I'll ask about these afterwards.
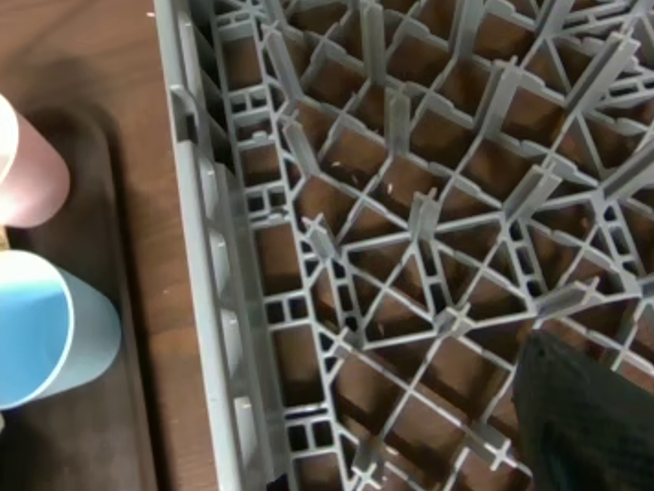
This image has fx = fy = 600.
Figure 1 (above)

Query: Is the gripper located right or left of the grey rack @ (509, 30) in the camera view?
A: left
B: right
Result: A: left
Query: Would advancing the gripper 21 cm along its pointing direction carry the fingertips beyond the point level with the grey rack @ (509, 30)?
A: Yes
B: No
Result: B: No
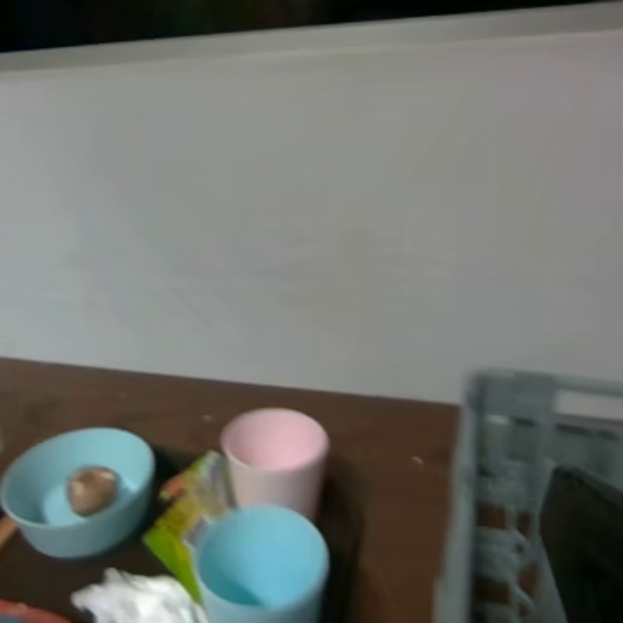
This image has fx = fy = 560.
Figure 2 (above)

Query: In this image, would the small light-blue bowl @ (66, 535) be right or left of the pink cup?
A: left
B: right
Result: A: left
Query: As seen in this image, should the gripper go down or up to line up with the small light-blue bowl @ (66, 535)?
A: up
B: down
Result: B: down
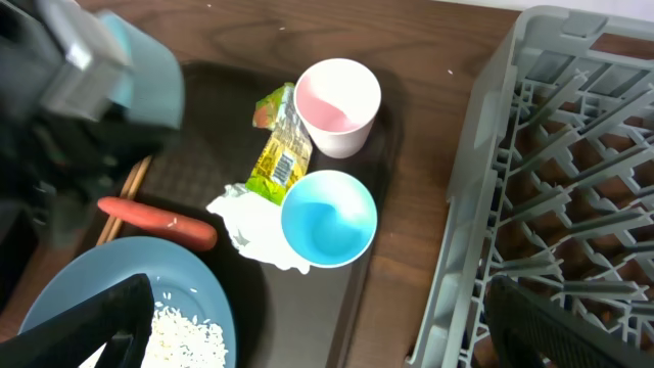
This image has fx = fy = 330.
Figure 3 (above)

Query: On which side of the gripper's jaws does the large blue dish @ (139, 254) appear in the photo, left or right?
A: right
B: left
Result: B: left
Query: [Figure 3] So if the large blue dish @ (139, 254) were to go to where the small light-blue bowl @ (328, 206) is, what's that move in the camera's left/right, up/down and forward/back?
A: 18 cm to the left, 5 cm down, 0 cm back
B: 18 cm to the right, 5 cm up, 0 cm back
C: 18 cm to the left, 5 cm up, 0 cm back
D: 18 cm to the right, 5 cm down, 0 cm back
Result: B: 18 cm to the right, 5 cm up, 0 cm back
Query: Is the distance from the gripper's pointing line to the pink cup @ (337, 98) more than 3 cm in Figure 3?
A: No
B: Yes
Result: A: No
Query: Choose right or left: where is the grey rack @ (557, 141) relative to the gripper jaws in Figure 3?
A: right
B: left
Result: A: right
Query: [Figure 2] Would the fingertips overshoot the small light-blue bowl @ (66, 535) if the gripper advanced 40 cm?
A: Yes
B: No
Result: A: Yes
